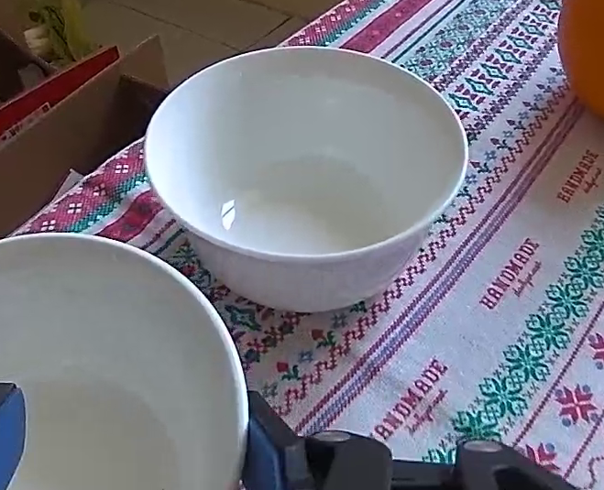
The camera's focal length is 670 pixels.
Of pixel column 178, row 438 and pixel column 527, row 279, the one with the larger depth is pixel column 527, row 279.
The distance of pixel column 178, row 438 from pixel column 358, row 223 is about 6 inches.
Looking through the camera, pixel column 483, row 421 is about 9 inches away.
The z-distance from the camera to pixel column 358, row 223 is 11 inches.
Between pixel column 483, row 421 and pixel column 294, row 470, the distance is 5 inches.
Straight-line distance, pixel column 148, row 4 to pixel column 251, row 343: 56 inches.
As for pixel column 294, row 470 and pixel column 251, row 343, the farther away is pixel column 251, row 343.
From the viewpoint of this photo, pixel column 148, row 4 is 59 inches away.
